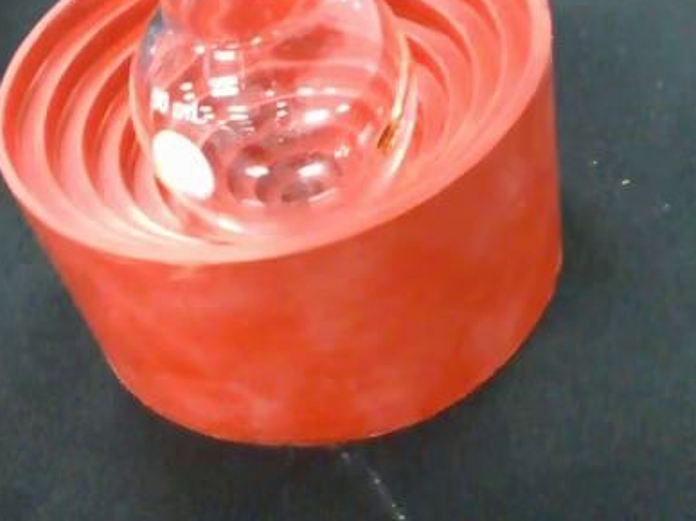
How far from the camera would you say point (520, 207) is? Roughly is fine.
18 cm

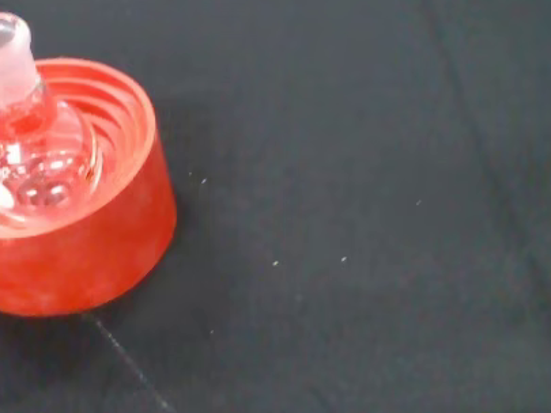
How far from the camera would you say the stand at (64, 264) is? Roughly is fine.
29 cm

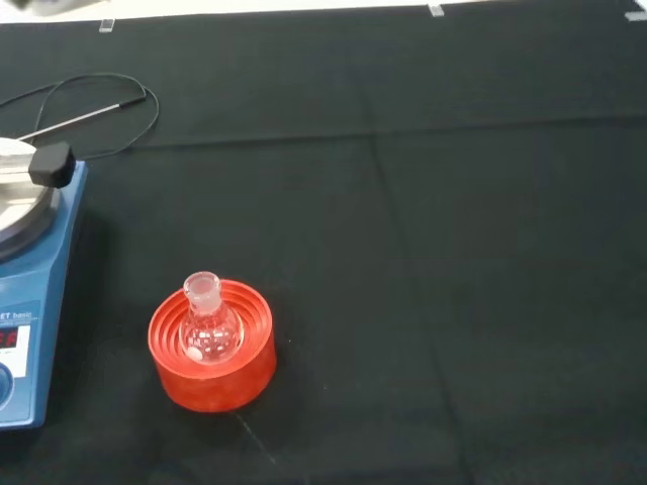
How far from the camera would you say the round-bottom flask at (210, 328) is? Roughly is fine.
46 cm

